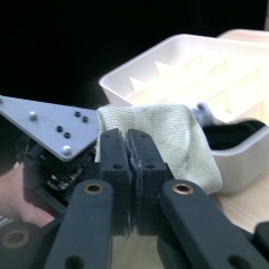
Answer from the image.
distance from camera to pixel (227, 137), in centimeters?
26.2cm.
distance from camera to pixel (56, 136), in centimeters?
16.1cm.
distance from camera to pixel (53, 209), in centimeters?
18.5cm.
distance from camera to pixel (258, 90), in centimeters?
40.2cm.
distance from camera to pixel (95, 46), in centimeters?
108.7cm.
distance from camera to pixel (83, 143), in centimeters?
16.4cm.
